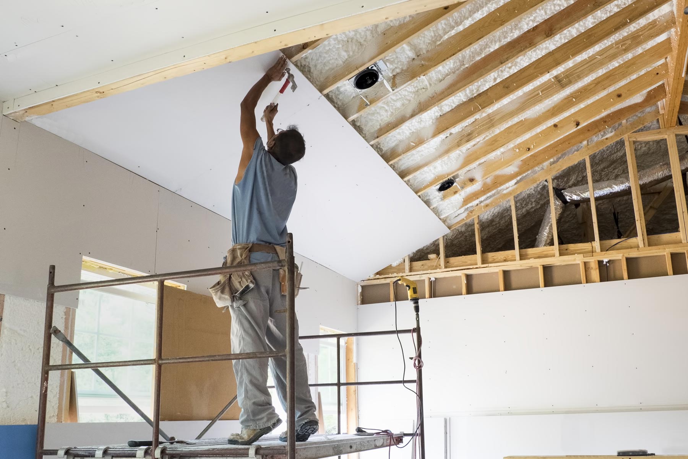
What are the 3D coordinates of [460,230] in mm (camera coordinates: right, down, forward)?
(1365, 16, 6961)

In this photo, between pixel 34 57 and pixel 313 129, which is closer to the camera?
pixel 34 57

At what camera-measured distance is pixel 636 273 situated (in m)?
6.00

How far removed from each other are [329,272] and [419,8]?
4326 mm

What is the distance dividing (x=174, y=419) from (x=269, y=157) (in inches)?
77.1

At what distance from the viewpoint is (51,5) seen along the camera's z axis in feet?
7.36

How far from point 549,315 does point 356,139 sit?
10.3ft

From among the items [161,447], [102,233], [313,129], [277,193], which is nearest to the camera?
[161,447]

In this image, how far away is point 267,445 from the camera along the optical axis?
2.29 m

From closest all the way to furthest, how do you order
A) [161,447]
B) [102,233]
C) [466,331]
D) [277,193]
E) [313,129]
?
[161,447] → [277,193] → [102,233] → [313,129] → [466,331]

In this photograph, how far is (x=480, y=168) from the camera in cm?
580

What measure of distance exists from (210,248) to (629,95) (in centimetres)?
409

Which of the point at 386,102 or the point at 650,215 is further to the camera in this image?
the point at 650,215

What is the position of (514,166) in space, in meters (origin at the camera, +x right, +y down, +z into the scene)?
(1.74, -0.64, 6.02)

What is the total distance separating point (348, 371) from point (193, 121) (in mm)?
4154

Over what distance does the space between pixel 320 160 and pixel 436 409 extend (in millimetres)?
3268

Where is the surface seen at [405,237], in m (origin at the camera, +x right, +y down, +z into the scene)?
(0.66, 0.08, 6.32)

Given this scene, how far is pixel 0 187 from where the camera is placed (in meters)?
2.79

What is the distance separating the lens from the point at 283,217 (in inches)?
110

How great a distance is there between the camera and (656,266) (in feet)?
19.5

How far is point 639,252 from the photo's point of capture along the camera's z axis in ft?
19.5

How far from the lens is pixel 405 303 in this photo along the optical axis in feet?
22.2
